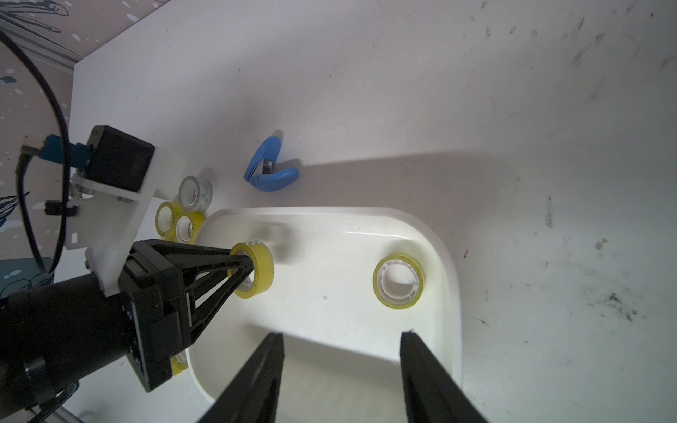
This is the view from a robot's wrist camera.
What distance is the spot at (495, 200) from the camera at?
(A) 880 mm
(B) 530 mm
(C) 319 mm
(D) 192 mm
(D) 192 mm
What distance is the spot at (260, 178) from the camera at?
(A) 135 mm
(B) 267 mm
(B) 267 mm
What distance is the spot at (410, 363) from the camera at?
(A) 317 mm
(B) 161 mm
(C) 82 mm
(C) 82 mm
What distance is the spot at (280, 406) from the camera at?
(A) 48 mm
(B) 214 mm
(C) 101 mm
(B) 214 mm
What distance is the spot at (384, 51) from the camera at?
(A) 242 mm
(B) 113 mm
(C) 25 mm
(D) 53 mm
(A) 242 mm
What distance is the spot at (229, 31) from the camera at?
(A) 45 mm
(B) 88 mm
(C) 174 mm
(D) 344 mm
(D) 344 mm
